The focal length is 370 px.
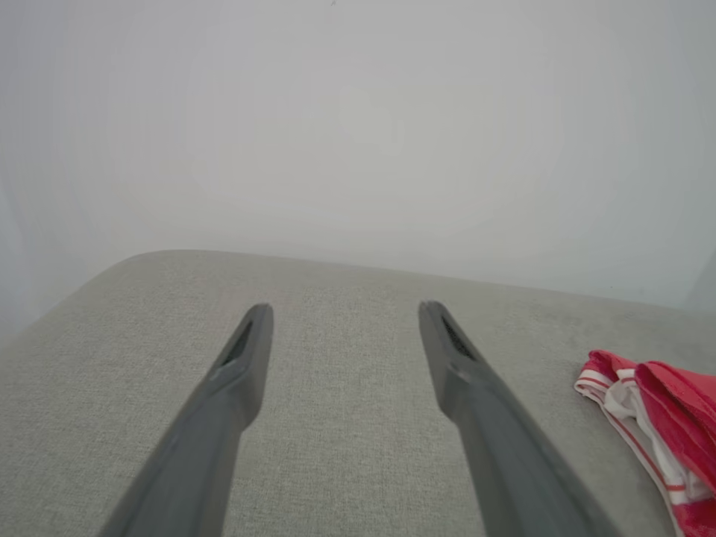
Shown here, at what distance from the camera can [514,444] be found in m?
0.059

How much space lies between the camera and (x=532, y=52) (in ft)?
1.483

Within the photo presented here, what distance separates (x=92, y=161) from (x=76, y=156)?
0.079 ft

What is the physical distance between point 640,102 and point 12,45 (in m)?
0.840

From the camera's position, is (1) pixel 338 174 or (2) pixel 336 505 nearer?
(2) pixel 336 505

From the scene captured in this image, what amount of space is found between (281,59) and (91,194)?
14.06 inches

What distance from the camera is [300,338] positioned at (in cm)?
33.6

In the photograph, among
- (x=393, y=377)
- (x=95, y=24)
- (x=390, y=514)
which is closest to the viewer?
(x=390, y=514)

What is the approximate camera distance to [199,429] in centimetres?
6.9

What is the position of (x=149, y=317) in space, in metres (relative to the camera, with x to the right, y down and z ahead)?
(-0.207, 0.049, 0.361)

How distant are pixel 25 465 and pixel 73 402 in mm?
53

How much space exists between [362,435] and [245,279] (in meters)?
0.241

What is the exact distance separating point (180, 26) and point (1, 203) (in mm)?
410

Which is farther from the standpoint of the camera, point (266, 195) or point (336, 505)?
point (266, 195)

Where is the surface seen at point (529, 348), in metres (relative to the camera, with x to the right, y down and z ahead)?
(0.156, 0.073, 0.337)

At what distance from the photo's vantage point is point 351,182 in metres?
0.530

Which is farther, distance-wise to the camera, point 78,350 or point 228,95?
point 228,95

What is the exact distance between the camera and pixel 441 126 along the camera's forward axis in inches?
19.41

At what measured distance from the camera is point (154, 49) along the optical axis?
17.71 inches

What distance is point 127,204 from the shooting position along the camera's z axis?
1.795 ft

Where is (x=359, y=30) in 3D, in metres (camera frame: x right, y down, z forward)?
(0.002, -0.292, 0.438)

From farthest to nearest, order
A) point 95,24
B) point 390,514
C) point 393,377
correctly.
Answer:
point 95,24, point 393,377, point 390,514

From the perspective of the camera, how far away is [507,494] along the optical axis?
0.055 m
